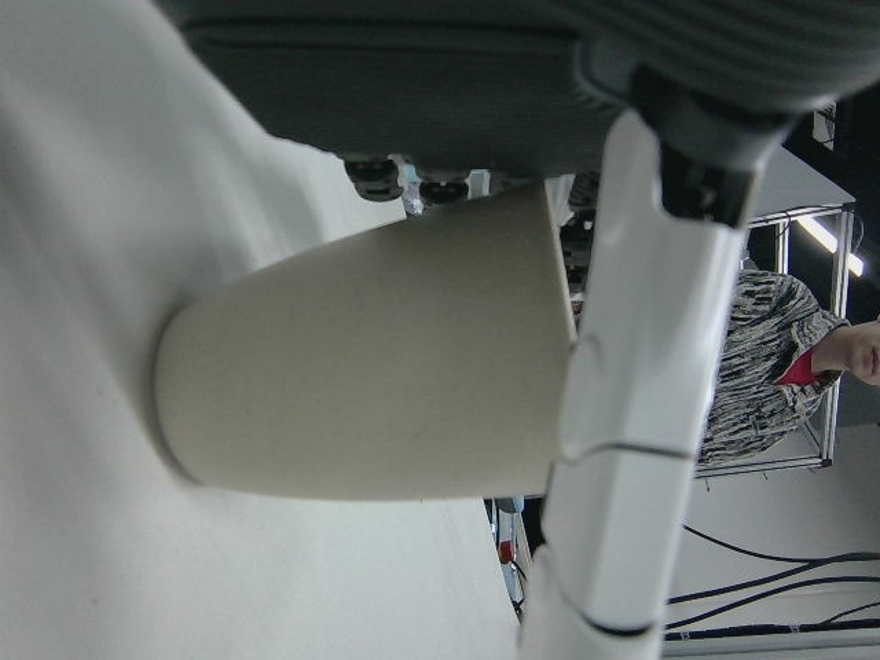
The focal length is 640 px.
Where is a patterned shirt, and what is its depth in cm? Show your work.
Position in the image: (777, 319)
Opposite edges: (762, 450), (798, 281)
Apparent size = sqrt((798 - 762)**2 + (450 - 281)**2) = 173 px
Physical size ~ 42.5 cm
Depth = focal length * physical size / apparent size = 640 * 42.5 / 173 = 157.2 cm
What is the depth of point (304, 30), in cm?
7.4
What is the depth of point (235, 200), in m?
0.222
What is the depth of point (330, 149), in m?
0.100
